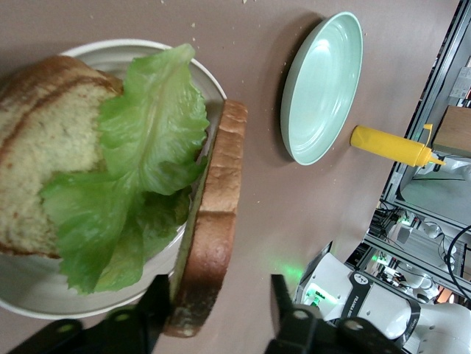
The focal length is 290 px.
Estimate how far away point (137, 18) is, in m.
0.180
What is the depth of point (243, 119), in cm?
18.4
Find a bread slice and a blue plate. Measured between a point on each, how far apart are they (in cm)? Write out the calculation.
Bread slice: pixel (51, 99), depth: about 12.2 cm
Blue plate: pixel (322, 77), depth: about 39.5 cm
Gap in the image plane: about 22.5 cm
Depth gap = 39.5 - 12.2 = 27.3 cm
Total distance = sqrt(gap in the image plane^2 + depth gap^2) = sqrt(22.5^2 + 27.3^2) = 35.4 cm
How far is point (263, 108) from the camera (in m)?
0.322
